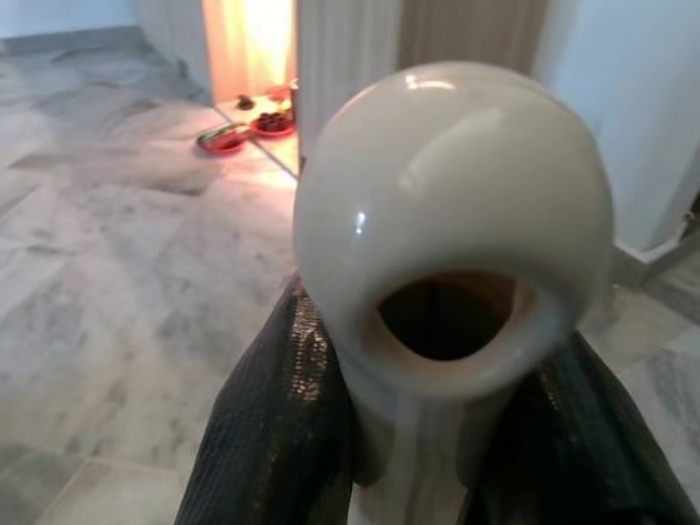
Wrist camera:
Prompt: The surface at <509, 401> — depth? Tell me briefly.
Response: The distance from the camera to the surface at <509, 401> is 6.9 cm.

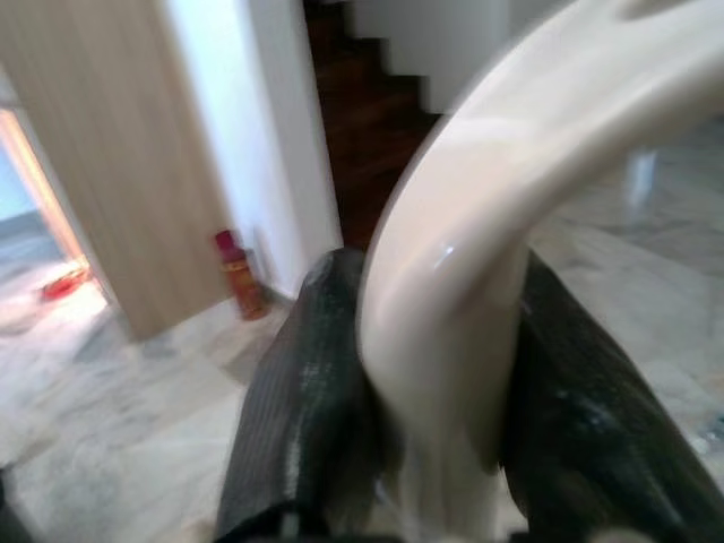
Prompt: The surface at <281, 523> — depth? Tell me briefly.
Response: The distance from the camera to the surface at <281, 523> is 8.7 cm.

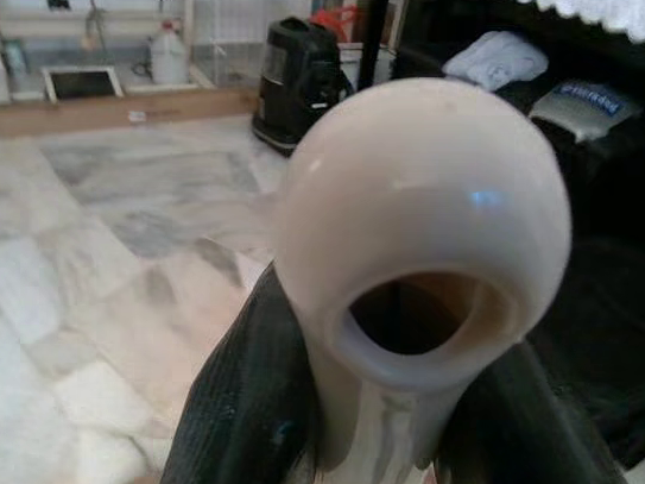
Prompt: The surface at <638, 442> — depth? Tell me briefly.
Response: The distance from the camera to the surface at <638, 442> is 90.0 cm.

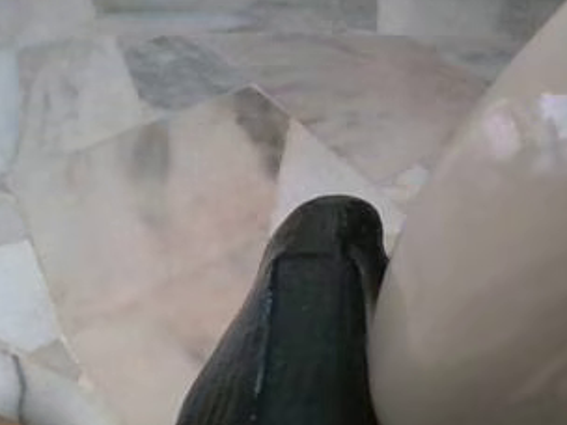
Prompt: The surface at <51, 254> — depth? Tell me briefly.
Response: The distance from the camera to the surface at <51, 254> is 105.6 cm.

